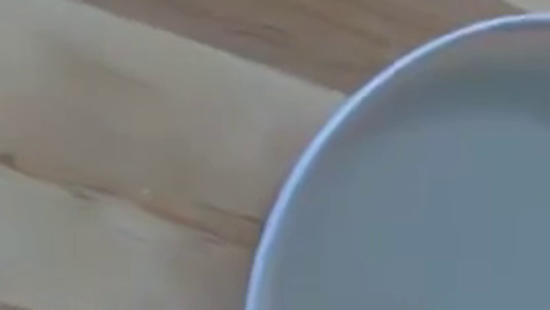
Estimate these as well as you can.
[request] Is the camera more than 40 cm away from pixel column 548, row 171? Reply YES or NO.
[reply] NO.
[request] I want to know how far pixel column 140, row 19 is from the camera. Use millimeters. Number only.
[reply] 193
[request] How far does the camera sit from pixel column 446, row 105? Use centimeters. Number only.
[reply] 22.4
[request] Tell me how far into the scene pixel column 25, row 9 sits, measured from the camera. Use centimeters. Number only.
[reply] 18.3
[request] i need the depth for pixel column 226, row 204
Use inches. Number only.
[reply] 8.1
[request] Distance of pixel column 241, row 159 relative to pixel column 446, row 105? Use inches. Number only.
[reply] 2.8
